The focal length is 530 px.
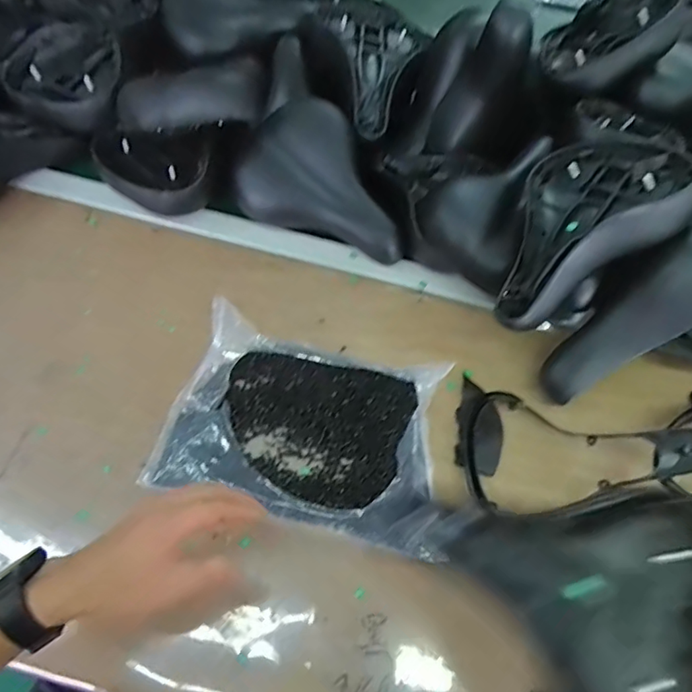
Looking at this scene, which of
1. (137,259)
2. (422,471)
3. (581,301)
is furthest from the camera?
(137,259)

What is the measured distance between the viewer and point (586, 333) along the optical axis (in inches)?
23.55

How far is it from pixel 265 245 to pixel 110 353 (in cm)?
24.4

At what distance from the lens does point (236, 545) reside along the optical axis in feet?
1.743

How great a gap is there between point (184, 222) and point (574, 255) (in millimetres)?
489

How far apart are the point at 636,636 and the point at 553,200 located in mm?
439

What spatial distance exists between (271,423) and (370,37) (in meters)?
0.580

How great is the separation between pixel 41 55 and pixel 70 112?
0.348 ft

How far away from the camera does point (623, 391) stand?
0.642 metres

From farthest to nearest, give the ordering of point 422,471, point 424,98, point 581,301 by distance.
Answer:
1. point 424,98
2. point 581,301
3. point 422,471

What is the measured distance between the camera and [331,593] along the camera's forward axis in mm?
517

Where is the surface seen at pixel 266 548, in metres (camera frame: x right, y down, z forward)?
(-0.080, 0.204, 0.534)

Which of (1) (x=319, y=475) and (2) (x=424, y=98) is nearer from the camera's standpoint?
(1) (x=319, y=475)

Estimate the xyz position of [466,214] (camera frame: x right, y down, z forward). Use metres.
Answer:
(0.145, -0.159, 0.638)

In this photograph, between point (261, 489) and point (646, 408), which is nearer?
point (261, 489)

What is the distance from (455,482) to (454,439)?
0.050 meters

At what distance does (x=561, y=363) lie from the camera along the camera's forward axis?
1.973ft

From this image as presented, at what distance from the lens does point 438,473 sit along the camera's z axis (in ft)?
1.856

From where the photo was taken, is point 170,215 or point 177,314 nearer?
point 177,314

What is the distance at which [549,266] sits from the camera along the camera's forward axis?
22.17 inches

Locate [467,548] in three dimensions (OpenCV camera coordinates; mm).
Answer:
(97, 160, 419)

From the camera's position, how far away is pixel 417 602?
0.518 meters

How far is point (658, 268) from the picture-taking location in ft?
1.850
